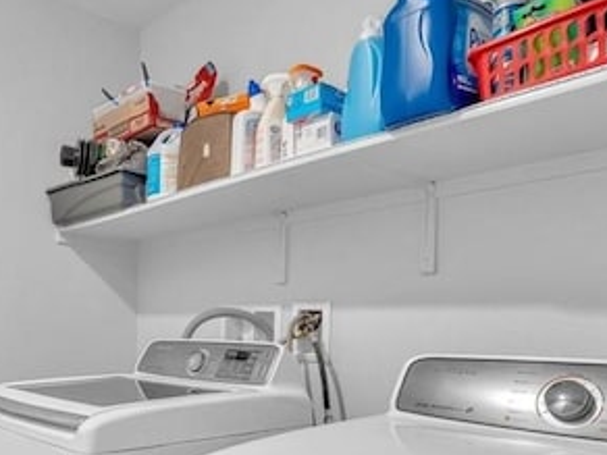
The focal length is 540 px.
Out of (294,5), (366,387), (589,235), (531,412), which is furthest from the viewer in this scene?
(294,5)

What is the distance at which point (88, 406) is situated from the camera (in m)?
1.07

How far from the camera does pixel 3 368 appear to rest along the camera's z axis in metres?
1.87

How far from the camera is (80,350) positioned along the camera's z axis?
2131 mm

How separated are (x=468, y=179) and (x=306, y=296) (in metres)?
0.58

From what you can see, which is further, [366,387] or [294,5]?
[294,5]

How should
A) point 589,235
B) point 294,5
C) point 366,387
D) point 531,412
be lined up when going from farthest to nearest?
point 294,5, point 366,387, point 589,235, point 531,412

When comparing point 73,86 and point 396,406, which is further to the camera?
point 73,86

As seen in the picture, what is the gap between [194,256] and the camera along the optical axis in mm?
2162

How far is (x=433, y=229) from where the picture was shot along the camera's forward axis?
1559 millimetres

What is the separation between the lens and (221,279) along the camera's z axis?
203 cm

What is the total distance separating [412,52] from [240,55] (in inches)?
45.2

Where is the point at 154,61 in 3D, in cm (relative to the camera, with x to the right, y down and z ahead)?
(-70, -75, 254)

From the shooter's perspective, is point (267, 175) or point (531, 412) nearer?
point (531, 412)

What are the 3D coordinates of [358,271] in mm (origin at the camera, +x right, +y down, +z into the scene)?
(147, 141, 1691)

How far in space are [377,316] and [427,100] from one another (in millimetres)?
701

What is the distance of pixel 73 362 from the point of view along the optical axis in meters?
2.10

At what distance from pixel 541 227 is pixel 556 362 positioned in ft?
1.35

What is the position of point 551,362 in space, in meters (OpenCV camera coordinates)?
(0.44, 0.26, 1.10)

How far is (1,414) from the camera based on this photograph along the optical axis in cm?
111

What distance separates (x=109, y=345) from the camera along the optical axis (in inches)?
88.5

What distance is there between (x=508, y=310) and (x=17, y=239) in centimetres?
173

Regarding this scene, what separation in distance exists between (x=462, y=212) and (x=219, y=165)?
0.66 m
